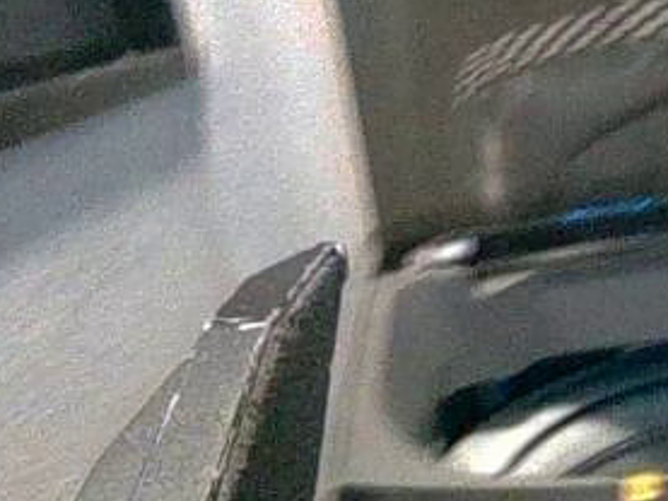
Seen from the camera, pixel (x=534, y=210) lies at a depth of 68.6 cm.
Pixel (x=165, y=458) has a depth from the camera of 8.0 cm.
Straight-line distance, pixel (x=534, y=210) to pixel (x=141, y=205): 26.5 cm.
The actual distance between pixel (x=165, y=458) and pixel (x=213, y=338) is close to 1.4 cm.
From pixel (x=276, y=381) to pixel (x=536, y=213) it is 61.8 cm.
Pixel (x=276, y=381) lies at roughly 8.7 cm from the camera.
